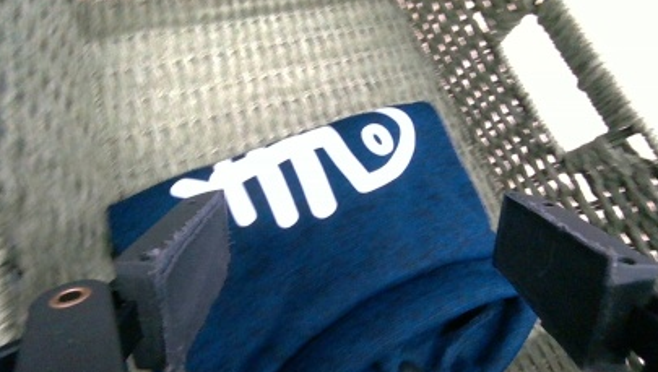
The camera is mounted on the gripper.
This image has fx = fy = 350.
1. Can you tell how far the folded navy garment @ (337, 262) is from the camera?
19.4 cm
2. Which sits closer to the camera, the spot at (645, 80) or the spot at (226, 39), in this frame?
the spot at (226, 39)
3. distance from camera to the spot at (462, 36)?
25.2 cm
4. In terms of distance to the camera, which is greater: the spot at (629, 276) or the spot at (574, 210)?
the spot at (574, 210)
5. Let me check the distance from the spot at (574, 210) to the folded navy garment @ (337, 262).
14.6 cm
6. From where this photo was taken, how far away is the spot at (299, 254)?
19.6 cm
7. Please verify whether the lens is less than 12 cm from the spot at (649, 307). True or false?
true
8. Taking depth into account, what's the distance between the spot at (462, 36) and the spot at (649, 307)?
23.3 cm
